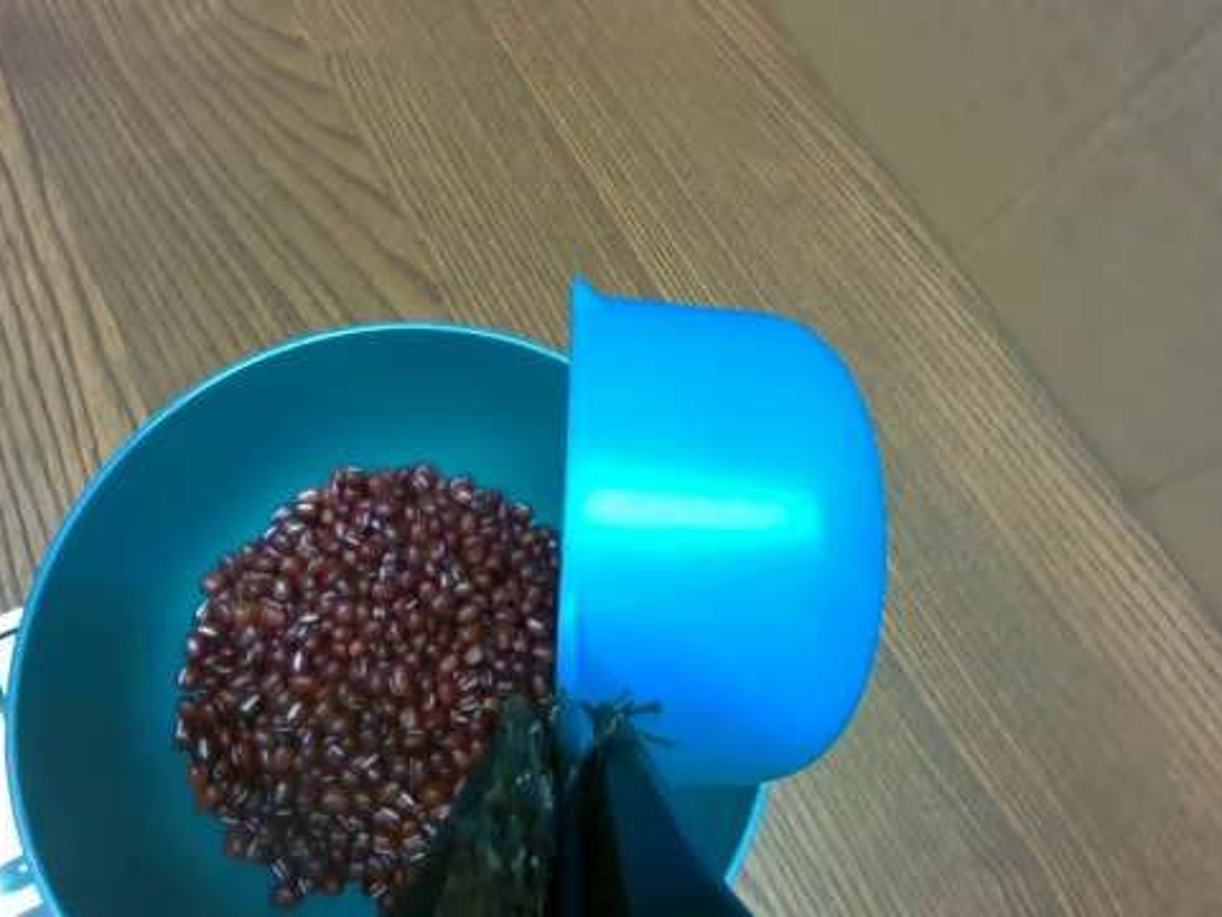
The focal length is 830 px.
Input: Checking: how far is the bowl near (375, 396) from my camera right now? In centimeters, please.
Output: 23.3
Input: How far does the small blue scoop near (726, 508) extend at its longest? In centimeters, please.
Output: 7.0
